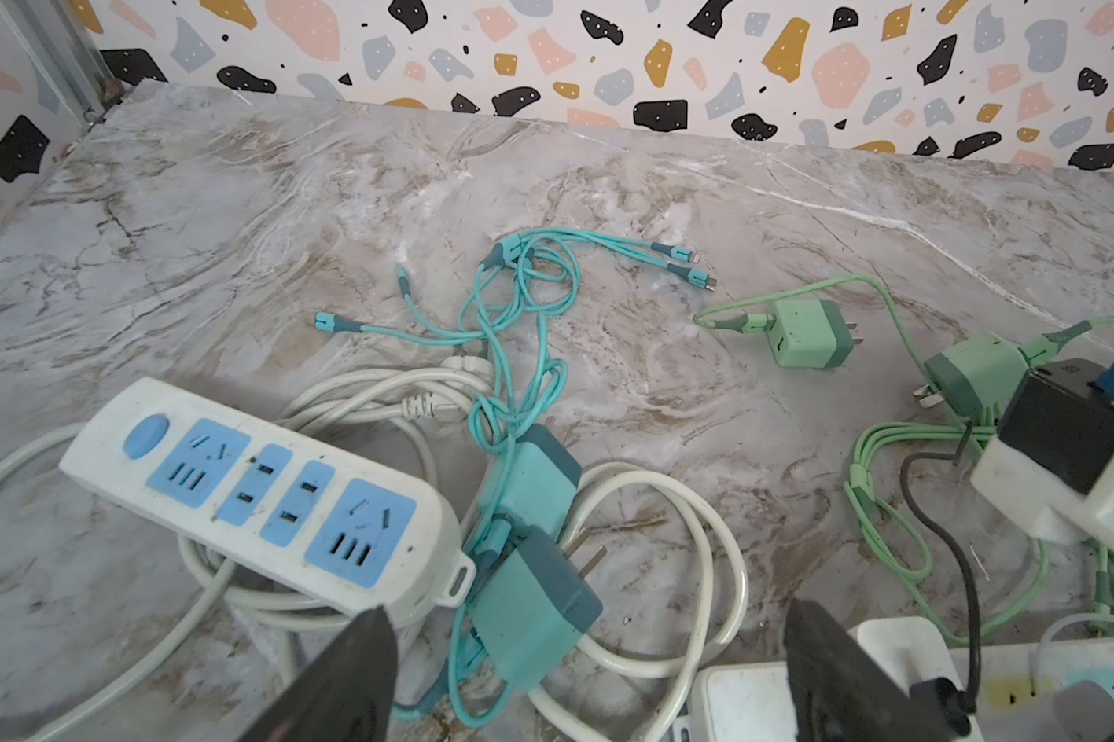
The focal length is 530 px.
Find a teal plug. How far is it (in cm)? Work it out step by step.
Position in the image: (536, 606)
Endpoints: (491, 577), (573, 648)
Span in pixels = sqrt((573 - 491)^2 + (648 - 577)^2) = 108 px
Physical span: about 4.4 cm
Distance from the camera = focal length * physical span / span in pixels = 530 * 4.4 / 108 = 21.6 cm
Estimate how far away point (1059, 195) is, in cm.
54.5
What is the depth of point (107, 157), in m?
0.412
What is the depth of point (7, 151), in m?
0.426
